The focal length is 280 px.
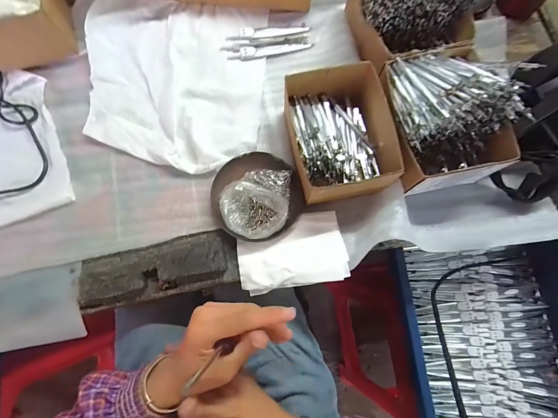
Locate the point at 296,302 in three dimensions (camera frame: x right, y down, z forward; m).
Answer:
(0.026, 0.145, 0.429)

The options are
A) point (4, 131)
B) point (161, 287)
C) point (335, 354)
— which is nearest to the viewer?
point (161, 287)

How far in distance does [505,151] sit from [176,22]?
0.473m

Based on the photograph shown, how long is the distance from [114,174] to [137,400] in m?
0.282

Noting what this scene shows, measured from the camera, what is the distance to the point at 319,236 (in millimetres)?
365

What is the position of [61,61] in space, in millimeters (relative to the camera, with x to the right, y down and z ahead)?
(-325, -219, 430)

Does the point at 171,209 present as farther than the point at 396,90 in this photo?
Yes

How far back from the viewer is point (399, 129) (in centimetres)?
33.5

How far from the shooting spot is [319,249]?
0.361 meters

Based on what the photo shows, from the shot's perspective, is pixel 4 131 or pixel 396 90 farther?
pixel 4 131

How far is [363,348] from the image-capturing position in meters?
0.883

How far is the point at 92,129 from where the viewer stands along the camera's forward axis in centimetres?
39.9

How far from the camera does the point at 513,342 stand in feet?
1.495

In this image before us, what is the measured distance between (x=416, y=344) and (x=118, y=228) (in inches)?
17.98

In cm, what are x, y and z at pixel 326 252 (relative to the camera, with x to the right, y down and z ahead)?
(6.0, 5.6, 36.0)

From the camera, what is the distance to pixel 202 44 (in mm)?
429

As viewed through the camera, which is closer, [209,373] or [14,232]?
[209,373]

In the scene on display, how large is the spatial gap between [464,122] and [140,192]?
0.413 meters

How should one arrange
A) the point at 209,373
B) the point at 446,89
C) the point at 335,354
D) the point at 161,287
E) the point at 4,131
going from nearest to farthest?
the point at 209,373
the point at 446,89
the point at 161,287
the point at 4,131
the point at 335,354

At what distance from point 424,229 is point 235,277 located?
0.250 m

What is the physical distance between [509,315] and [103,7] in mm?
799

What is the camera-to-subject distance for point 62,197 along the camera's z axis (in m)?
0.376

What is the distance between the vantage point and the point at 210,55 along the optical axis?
427 millimetres
